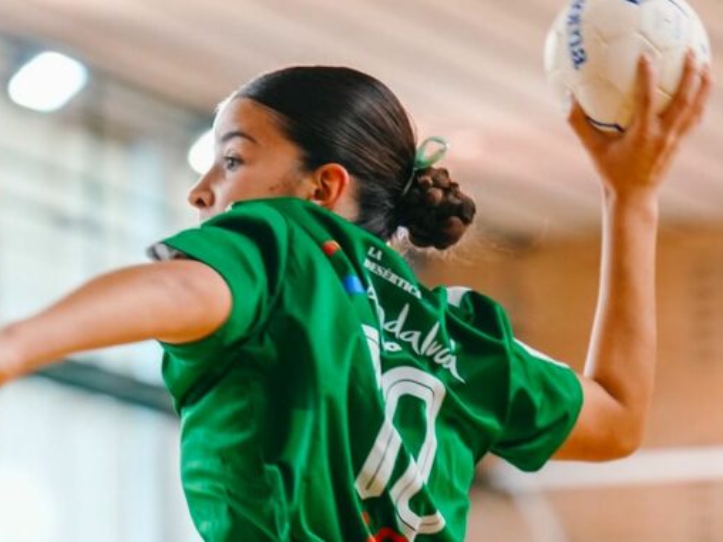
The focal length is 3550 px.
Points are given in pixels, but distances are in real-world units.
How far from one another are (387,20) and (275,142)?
9.17 m

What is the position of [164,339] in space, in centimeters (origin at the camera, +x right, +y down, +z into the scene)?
(-18, 6, 321)

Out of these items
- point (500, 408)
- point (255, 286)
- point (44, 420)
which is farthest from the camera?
point (44, 420)

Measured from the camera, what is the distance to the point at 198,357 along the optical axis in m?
3.42

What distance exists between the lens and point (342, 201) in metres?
3.92

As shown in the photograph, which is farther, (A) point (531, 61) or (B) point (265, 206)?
(A) point (531, 61)

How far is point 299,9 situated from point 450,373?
906 centimetres

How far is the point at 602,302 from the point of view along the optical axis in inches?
179

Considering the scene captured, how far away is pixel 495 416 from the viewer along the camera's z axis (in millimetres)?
4049

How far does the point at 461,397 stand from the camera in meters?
3.96

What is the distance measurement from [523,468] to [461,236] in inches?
11.5

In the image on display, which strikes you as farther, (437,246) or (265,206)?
(437,246)

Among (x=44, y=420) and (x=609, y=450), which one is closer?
(x=609, y=450)

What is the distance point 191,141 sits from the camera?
15475mm

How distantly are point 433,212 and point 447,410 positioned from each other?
0.33 meters

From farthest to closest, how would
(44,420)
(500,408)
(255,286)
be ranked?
(44,420), (500,408), (255,286)

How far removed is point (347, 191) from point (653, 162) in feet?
2.14

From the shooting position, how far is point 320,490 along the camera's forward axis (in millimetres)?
3548

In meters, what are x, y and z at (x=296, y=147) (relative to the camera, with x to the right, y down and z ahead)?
(-0.07, -0.14, 3.88)

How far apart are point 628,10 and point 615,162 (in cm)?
21

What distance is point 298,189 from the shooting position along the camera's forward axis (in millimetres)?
3860

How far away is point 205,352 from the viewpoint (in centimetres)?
337

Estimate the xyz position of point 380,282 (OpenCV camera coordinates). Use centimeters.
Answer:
(2, 1, 383)
